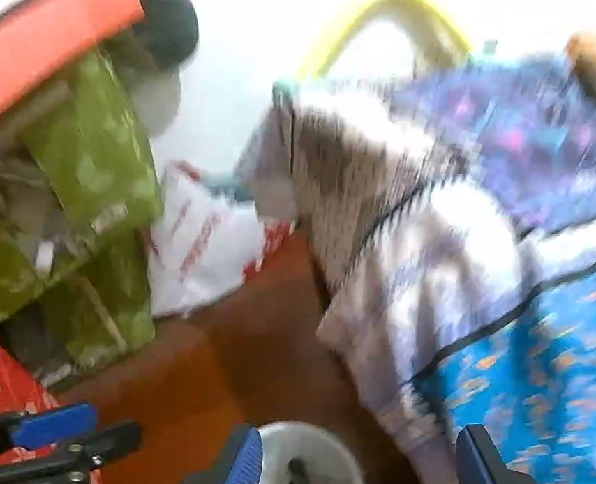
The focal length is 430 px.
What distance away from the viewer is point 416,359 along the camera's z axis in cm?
30.7

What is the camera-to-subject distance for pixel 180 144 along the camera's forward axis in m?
1.059

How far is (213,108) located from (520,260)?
92.0cm

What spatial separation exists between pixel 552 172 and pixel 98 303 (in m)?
0.785

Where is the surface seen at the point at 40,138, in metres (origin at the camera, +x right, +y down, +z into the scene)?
(-0.349, -0.157, 0.500)

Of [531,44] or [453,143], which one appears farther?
[531,44]

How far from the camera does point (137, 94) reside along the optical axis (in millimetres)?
941

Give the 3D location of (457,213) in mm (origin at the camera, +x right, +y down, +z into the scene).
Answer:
(112, -23, 293)

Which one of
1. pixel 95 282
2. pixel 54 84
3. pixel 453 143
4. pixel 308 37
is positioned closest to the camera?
pixel 453 143

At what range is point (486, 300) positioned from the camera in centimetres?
27.5

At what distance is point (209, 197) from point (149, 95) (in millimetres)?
333

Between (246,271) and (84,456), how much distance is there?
0.821 meters

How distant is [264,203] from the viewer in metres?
0.640

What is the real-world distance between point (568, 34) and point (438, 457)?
163.4 cm

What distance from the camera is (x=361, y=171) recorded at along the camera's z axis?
37.0 centimetres

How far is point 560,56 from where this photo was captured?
581 millimetres

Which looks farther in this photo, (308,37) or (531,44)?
(531,44)

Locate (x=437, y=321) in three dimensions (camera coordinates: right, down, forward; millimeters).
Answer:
(100, 55, 293)

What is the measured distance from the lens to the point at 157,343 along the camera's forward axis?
2.937ft

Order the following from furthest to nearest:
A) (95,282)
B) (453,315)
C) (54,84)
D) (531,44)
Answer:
(531,44)
(95,282)
(54,84)
(453,315)

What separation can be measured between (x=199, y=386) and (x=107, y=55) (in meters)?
0.692

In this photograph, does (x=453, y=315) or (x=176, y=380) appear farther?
(x=176, y=380)

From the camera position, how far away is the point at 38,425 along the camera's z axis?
7.27 inches
